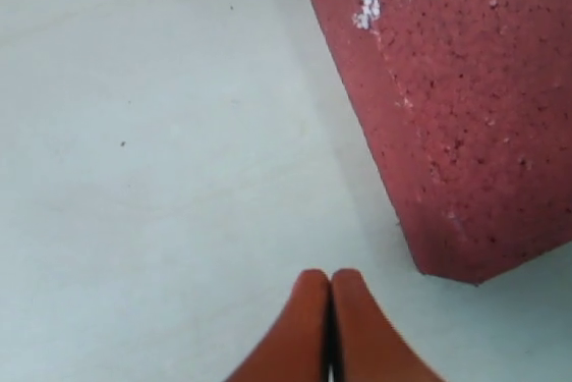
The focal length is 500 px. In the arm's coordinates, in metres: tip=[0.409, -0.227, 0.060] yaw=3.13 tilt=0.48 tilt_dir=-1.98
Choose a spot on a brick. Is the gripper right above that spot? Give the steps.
Brick: at (494, 70)
Where the gripper would land: (291, 274)
Gap right in the image ≈ 0.057 m
Gap up in the image ≈ 0.069 m
Image right, in the arm's axes = (cos(yaw), sin(yaw)) = (cos(3.13), sin(3.13)) = (-1.000, 0.012)
Image up, in the arm's axes = (-sin(yaw), cos(yaw)) = (-0.012, -1.000)
Move = gap right * image right + gap up * image up = 0.057 * (-1.000, 0.012) + 0.069 * (-0.012, -1.000) = (-0.058, -0.068) m
Goal = tip + move = (0.409, -0.227) + (-0.058, -0.068) = (0.351, -0.295) m
Distance to move = sqrt((-0.058)^2 + (-0.068)^2) = 0.089 m
Lined up (within 0.02 m)? 0.089 >= 0.02, so no
